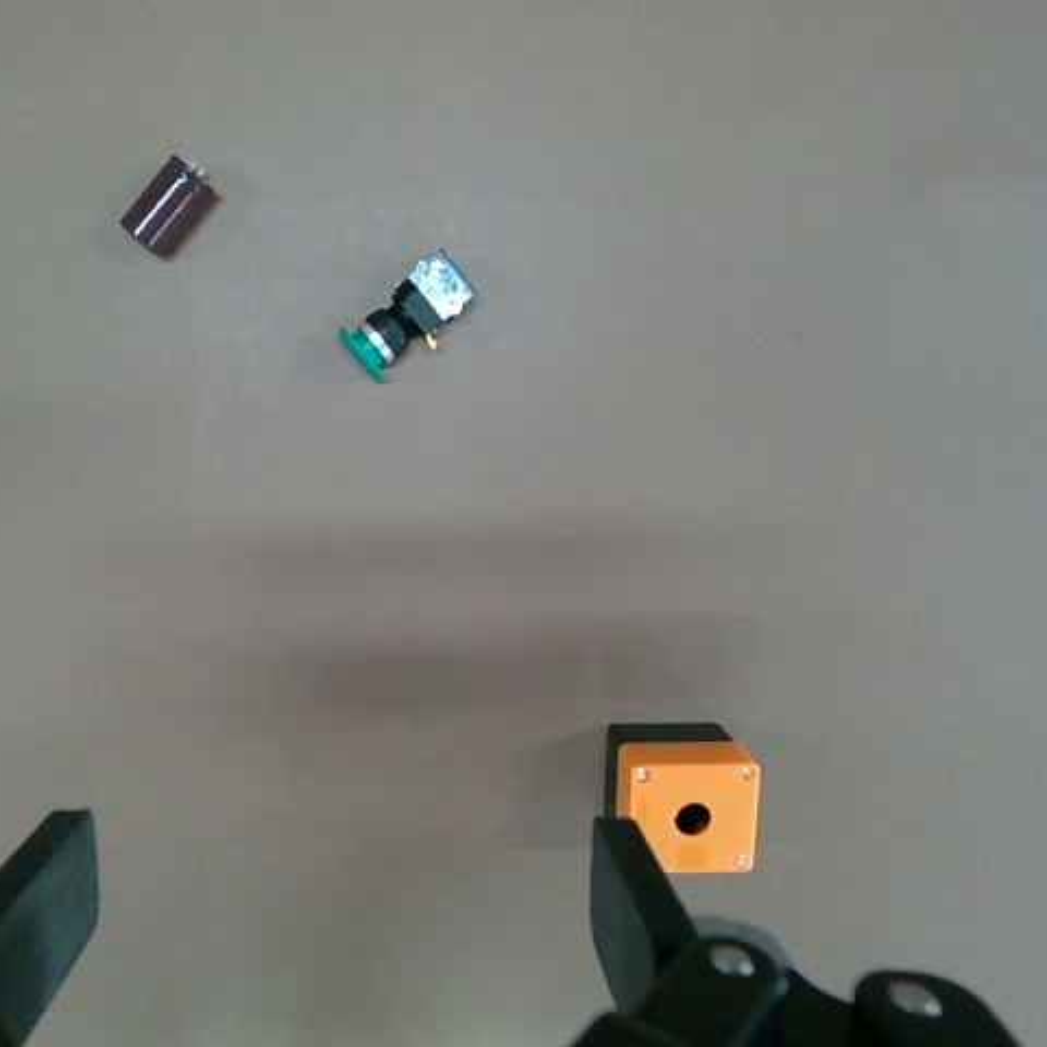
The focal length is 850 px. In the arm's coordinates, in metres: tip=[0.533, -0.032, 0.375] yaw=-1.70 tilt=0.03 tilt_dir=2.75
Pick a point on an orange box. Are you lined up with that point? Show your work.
Orange box: at (686, 779)
Spot straight below the gripper: (388, 536)
Offset right in the picture: about 0.178 m
Offset up in the picture: about -0.141 m
Picture right, in the arm's axes = (cos(yaw), sin(yaw)) = (cos(-1.70), sin(-1.70)) = (-0.129, -0.992)
Picture up, in the arm's axes = (-sin(yaw), cos(yaw)) = (0.992, -0.129)
Move = offset right * picture right + offset up * picture up = 0.178 * (-0.129, -0.992) + (-0.141) * (0.992, -0.129) = (-0.163, -0.158) m
New position = tip + move = (0.533, -0.032) + (-0.163, -0.158) = (0.370, -0.190) m
Length of the move = sqrt((-0.163)^2 + (-0.158)^2) = 0.227 m
Lined up (within 0.02 m)? 0.227 >= 0.02, so no
